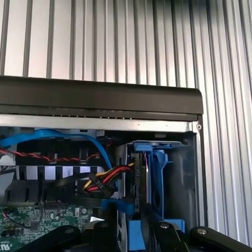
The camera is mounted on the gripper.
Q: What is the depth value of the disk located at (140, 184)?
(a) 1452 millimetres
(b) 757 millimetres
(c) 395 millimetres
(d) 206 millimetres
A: d
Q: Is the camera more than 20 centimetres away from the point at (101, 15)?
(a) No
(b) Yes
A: b
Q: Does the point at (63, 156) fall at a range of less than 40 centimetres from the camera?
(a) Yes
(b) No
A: a
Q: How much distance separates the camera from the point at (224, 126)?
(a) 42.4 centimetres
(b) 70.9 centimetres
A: a
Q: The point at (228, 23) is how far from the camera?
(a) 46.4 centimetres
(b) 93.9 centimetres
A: a
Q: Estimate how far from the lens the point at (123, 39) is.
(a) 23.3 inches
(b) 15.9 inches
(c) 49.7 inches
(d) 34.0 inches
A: b
